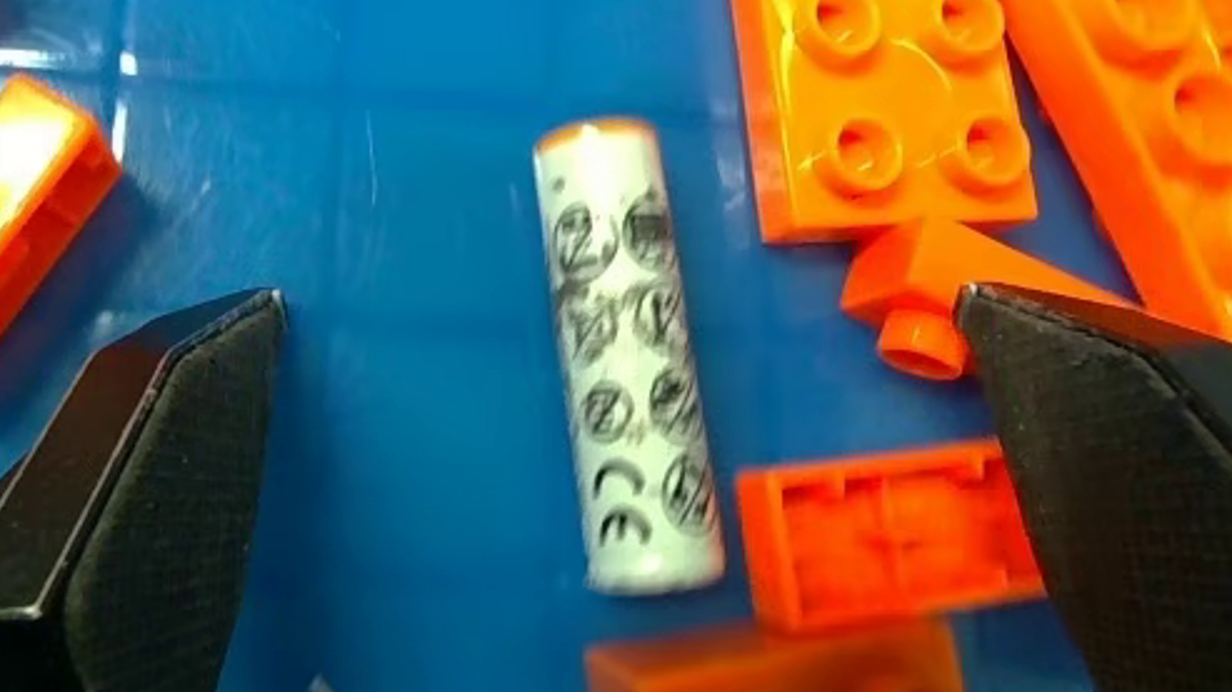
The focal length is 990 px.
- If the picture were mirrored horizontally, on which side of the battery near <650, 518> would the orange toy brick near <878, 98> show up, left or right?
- left
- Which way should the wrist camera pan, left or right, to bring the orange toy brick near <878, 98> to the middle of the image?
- right
